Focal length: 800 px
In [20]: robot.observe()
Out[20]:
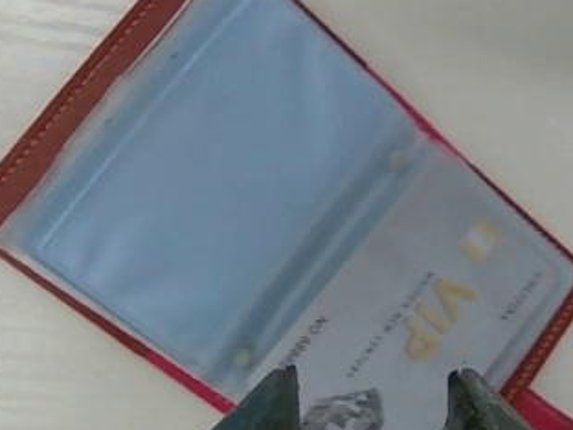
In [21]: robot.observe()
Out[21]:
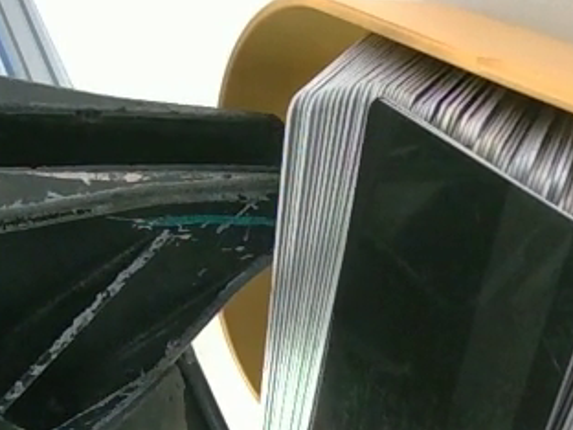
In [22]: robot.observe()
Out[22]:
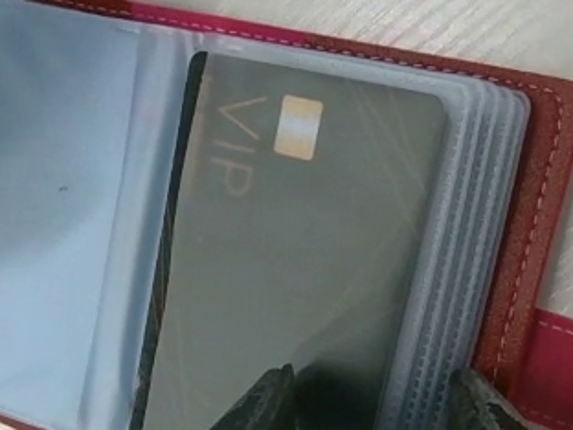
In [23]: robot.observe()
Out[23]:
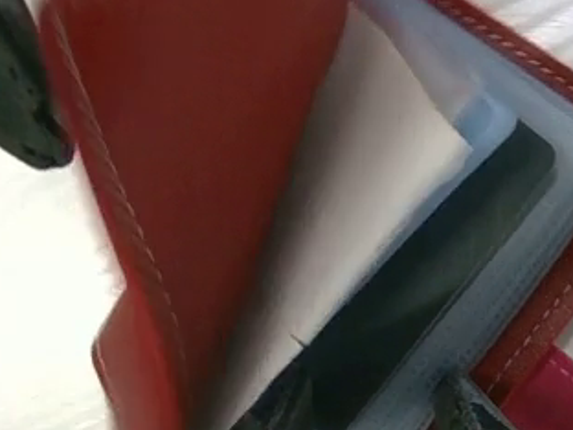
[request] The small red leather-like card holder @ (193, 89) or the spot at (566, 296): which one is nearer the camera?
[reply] The small red leather-like card holder @ (193, 89)
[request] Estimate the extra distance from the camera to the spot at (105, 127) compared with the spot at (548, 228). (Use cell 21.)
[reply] 7.6 cm
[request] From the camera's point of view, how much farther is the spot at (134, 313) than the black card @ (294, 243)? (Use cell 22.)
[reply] 2.4 cm
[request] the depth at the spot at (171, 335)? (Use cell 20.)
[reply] 22.0 cm
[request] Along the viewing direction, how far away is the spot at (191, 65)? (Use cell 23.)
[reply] 11.6 cm
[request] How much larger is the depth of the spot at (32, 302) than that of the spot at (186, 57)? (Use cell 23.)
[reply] 10.0 cm
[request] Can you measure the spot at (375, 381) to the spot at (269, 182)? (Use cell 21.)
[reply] 5.1 cm
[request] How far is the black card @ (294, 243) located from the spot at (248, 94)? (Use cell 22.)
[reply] 2.9 cm
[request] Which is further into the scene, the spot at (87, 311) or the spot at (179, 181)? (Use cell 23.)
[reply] The spot at (87, 311)
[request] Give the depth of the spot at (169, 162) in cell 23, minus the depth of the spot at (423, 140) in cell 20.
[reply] -11.8 cm
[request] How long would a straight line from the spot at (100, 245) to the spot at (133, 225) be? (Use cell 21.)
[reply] 0.7 cm
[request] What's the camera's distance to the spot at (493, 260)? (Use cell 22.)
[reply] 14.3 cm
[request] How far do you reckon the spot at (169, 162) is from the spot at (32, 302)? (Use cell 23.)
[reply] 11.3 cm
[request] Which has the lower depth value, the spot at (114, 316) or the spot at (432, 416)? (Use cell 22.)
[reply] The spot at (432, 416)
